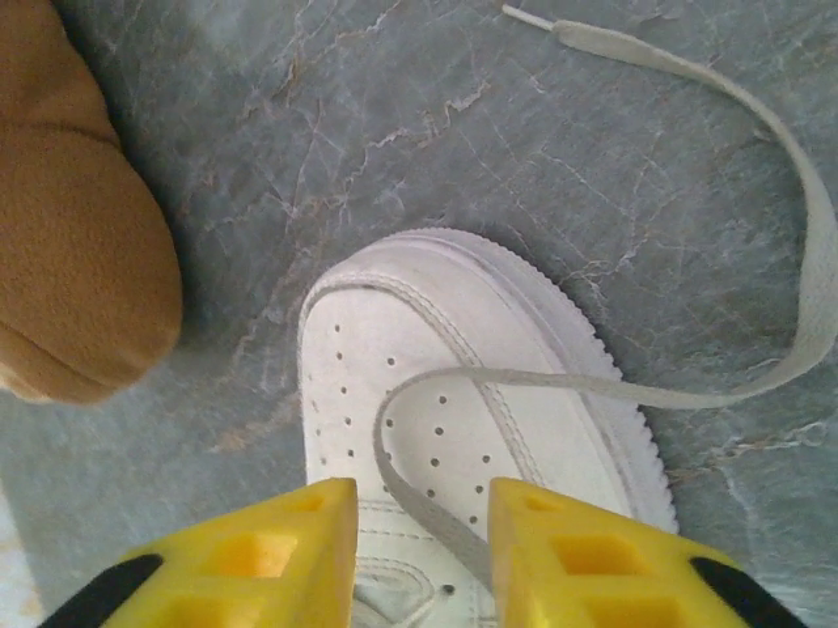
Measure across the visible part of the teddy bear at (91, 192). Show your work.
Real size ≈ 15.8 cm
Opposite edges: (91, 73), (91, 402)
Apparent size = 402 − 73 = 329 px
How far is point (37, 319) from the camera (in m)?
0.192
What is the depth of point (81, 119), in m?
0.227
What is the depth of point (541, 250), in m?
0.157
